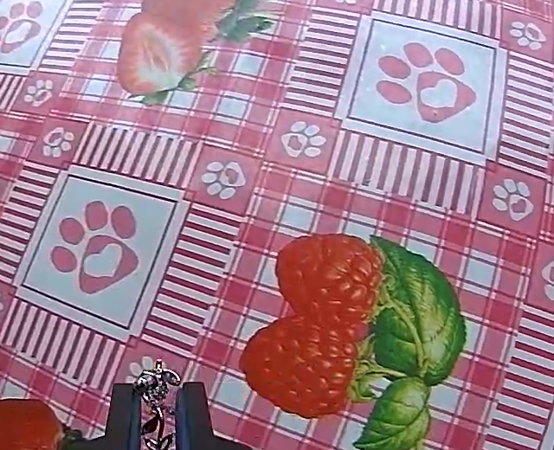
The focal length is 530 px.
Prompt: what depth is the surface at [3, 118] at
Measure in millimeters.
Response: 284

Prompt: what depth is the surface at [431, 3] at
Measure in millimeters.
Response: 262

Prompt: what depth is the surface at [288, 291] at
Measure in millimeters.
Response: 224

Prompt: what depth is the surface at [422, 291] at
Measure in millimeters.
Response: 216

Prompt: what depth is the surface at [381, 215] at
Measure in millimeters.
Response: 229

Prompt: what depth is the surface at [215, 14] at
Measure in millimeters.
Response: 279

